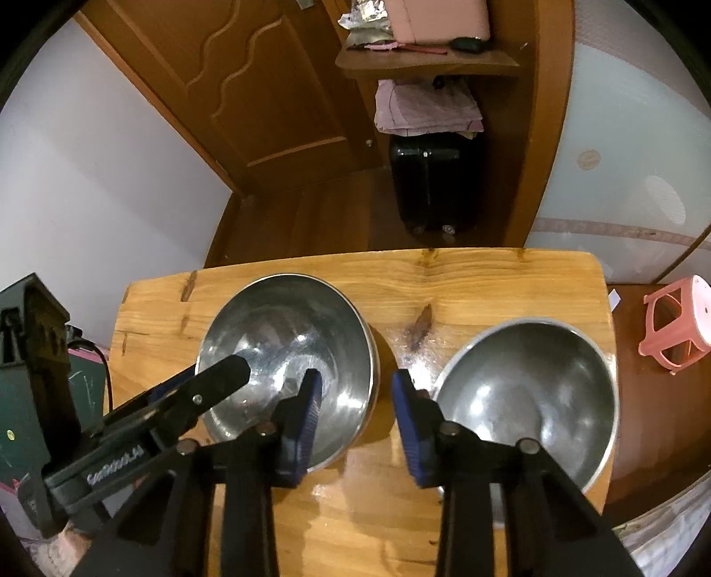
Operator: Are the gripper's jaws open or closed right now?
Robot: They are open.
Operator: Can you tell if the shiny steel bowl at column 289, row 351 is more than 0.3 meters away from the camera?
Robot: No.
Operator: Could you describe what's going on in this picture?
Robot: A black gripper reaches over a light wooden table that holds two round metal bowls. Beyond the table are a brown wooden door, a shelf with assorted belongings and a dark floor. A small pink stool stands off to the right.
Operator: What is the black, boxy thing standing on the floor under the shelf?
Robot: It looks like a black suitcase.
Operator: Give me the depth of point column 416, row 108. Give it in m. Roughly is fine. Answer in a sentence.
Robot: The camera sees point column 416, row 108 at a depth of 0.55 meters.
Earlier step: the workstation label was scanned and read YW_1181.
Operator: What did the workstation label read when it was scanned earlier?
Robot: The workstation label read YW_1181.
